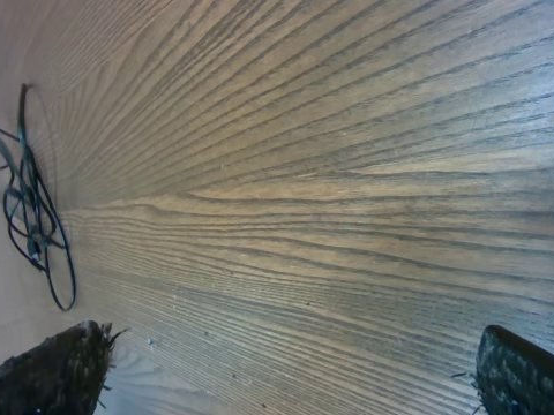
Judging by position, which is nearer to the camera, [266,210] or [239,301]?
[266,210]

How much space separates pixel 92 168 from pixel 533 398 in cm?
41.3

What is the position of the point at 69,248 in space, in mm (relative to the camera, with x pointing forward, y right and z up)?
(519, -279, -55)

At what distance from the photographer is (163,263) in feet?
1.043

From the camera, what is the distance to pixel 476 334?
137mm

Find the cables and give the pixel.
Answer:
(36, 219)

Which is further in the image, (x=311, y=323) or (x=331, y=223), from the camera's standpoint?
(x=311, y=323)

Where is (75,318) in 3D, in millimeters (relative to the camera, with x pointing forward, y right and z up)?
(568, -297, -165)

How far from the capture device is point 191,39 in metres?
0.234

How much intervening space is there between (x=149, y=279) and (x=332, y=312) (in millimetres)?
214

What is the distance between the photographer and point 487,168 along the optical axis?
12.3 cm

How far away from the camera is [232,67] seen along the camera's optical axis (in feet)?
0.687

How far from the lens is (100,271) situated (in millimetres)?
439

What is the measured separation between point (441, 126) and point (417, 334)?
8.6cm

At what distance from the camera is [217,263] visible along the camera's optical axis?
0.843 ft

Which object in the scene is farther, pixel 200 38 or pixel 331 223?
pixel 200 38

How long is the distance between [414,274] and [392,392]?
0.061 metres

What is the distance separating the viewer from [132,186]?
0.336m
